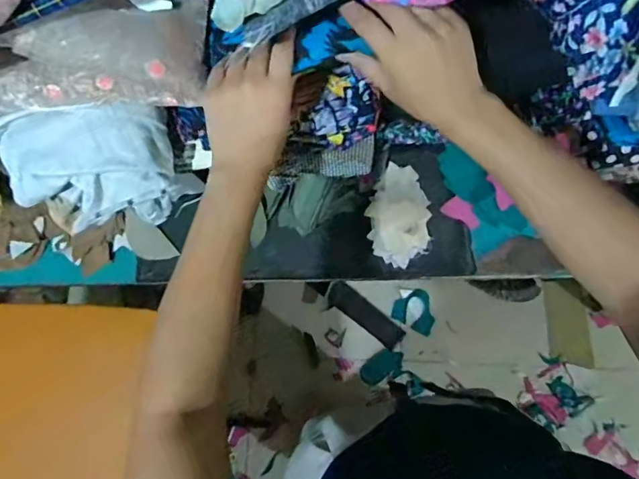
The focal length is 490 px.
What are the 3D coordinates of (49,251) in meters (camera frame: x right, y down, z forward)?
(-0.452, 0.020, 0.819)

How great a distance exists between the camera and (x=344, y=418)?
1336 mm

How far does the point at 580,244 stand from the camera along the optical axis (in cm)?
37.8

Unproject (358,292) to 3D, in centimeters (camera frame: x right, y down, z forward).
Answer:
(11.3, 15.1, 140.2)

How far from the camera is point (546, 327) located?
136.4cm

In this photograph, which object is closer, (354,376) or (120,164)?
(120,164)

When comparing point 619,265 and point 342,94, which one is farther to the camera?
point 342,94

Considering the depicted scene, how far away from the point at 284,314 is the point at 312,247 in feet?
2.179

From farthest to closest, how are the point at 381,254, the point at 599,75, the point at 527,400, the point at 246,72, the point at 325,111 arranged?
the point at 527,400
the point at 381,254
the point at 325,111
the point at 246,72
the point at 599,75

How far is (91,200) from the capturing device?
50.8cm

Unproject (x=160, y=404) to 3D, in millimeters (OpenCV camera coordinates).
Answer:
(-105, 109, 322)

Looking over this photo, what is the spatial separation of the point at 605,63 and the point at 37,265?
2.768 ft

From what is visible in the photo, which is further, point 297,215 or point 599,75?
point 297,215

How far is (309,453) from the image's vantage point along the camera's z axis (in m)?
0.617

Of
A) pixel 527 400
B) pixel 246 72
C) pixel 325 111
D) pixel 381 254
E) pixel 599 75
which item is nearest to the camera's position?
pixel 599 75

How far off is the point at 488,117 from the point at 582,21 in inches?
3.38

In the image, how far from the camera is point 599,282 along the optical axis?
14.77 inches

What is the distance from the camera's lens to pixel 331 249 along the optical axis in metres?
0.808

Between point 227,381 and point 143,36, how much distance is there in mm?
1106

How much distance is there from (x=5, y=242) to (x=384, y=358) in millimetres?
964

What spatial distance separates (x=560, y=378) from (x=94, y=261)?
3.995ft

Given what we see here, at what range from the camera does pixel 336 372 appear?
137.0 cm

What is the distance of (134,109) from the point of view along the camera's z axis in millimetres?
505
